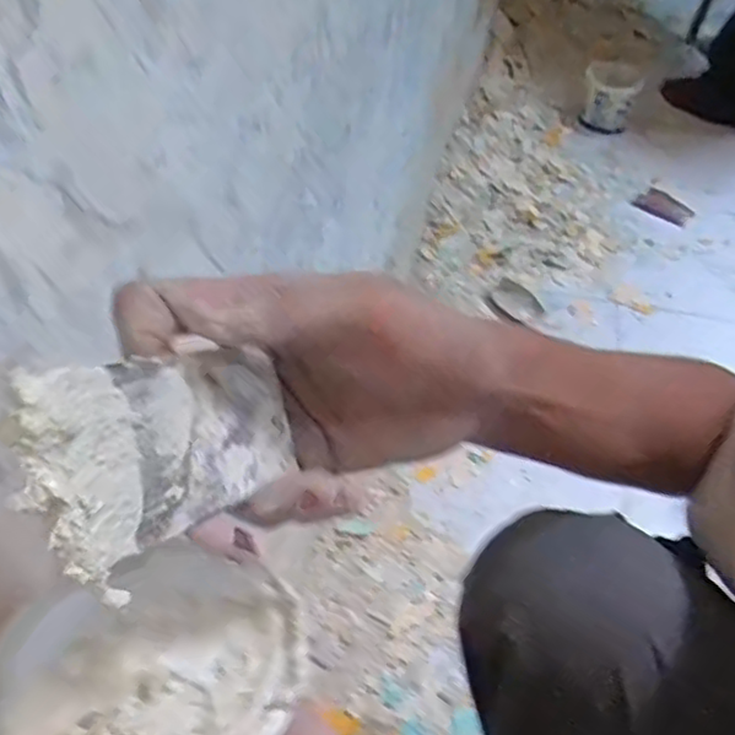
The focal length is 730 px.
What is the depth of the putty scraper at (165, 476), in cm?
20.9
